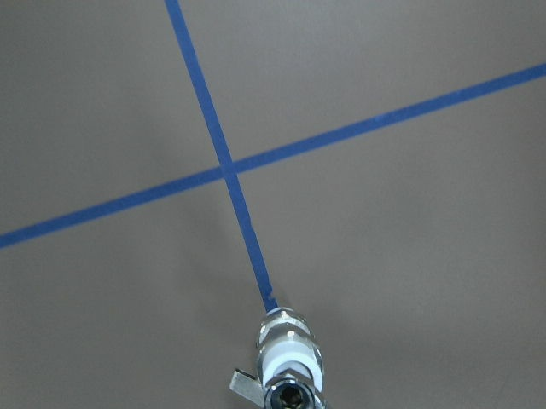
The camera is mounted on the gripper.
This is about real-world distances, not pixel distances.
how far away is pixel (254, 100) from pixel (53, 360)
No need to be exact. Reply in plain English. Measured in 3D, the distance from pixel (53, 360) to pixel (254, 100) is 0.26 m.
Pixel (140, 394) is how far from the camera? No need to be exact. Reply in plain English. The range from the camera to pixel (140, 394) is 0.31 m.
How much distance separates the camera from pixel (229, 181)? No need to be exact. Reply in plain English. Pixel (229, 181) has a depth from the camera of 0.31 m.
